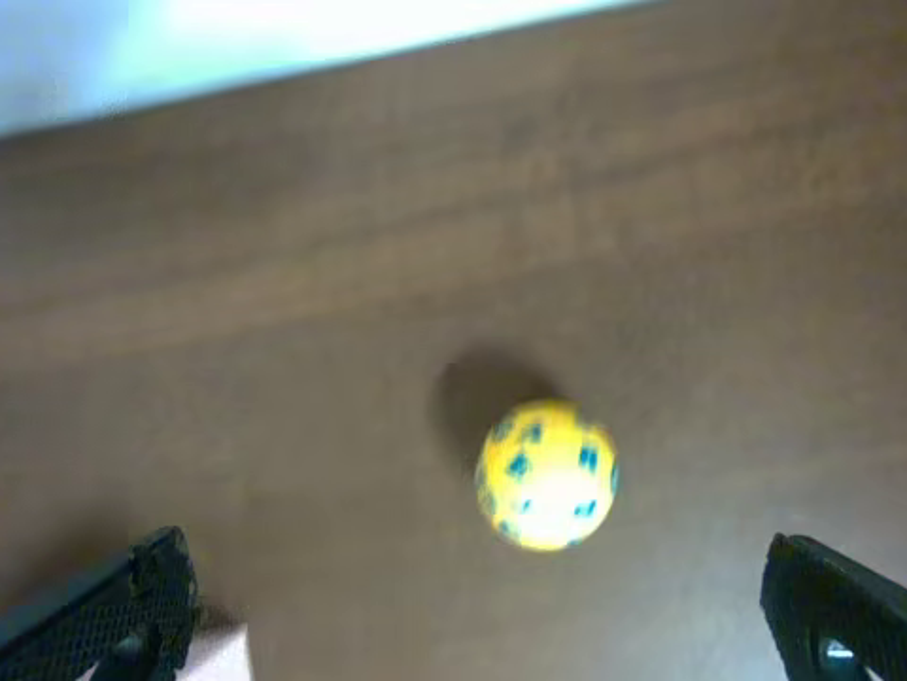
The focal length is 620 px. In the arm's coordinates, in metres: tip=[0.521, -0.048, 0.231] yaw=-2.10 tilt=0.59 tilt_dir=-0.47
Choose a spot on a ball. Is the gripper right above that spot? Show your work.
Ball: pixel (548, 460)
Where the gripper would land: (503, 482)
Offset right in the image ≈ 0.020 m
Offset up in the image ≈ 0.009 m
Image right, in the arm's axes = (cos(yaw), sin(yaw)) = (cos(-2.10), sin(-2.10)) = (-0.505, -0.863)
Image up, in the arm's axes = (-sin(yaw), cos(yaw)) = (0.863, -0.505)
Move = offset right × image right + offset up × image up = 0.020 × (-0.505, -0.863) + 0.009 × (0.863, -0.505) = (-0.002, -0.022) m
Target = tip + move = (0.521, -0.048) + (-0.002, -0.022) = (0.519, -0.070) m
Length of the move = √((-0.002)² + (-0.022)²) = 0.022 m
Lined up (within 0.02 m)? 0.022 ≥ 0.02, so no
